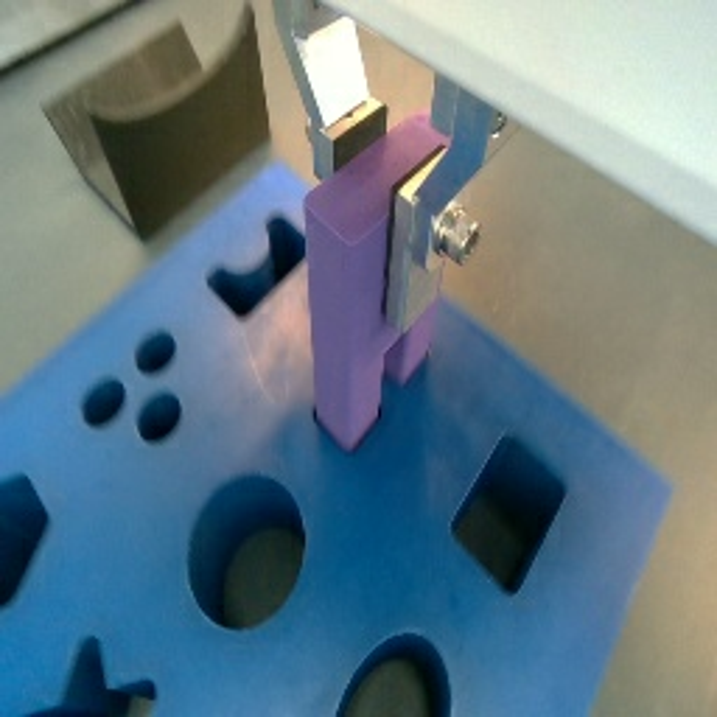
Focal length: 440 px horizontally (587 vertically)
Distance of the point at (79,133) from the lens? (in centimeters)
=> ~32 cm
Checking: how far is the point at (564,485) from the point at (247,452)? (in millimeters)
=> ~125 mm
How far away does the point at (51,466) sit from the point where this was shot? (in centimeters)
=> ~17 cm
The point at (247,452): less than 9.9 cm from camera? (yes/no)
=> No
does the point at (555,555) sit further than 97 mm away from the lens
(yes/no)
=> Yes
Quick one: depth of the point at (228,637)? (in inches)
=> ~6 in
